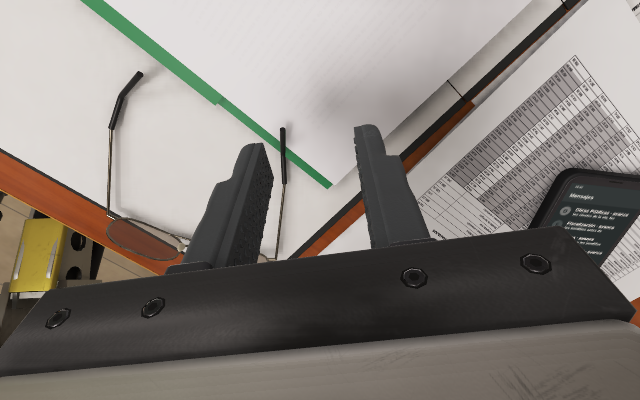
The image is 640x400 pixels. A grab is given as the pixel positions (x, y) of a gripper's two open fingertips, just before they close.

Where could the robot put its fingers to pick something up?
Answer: [[265, 134], [301, 139]]

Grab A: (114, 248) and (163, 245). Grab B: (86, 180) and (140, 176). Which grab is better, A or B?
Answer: B

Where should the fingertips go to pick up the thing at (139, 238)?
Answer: [[94, 162], [134, 163]]

